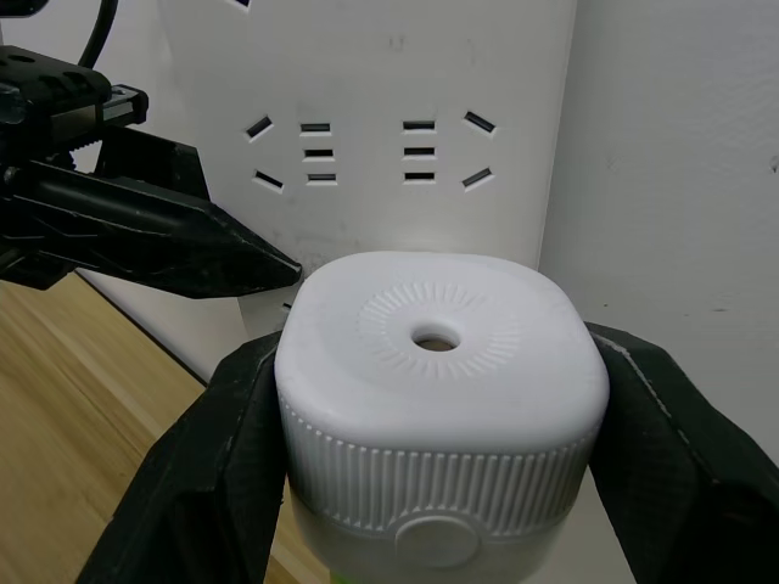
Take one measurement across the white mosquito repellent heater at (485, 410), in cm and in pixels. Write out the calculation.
Actual size ≈ 4.9 cm
Endpoints: (280, 410), (605, 410)
Apparent size = 605 − 280 = 325 px
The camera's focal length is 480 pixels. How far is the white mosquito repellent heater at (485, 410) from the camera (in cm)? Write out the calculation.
Distance from the camera = focal length × actual size / apparent size = 480 × 4.9 / 325 = 7.2 cm
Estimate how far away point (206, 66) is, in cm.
10.5
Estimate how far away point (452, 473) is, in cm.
6.7
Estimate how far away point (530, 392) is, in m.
0.071
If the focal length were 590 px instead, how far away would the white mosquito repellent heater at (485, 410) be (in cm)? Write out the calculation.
Distance from the camera = focal length × actual size / apparent size = 590 × 4.9 / 325 = 8.9 cm
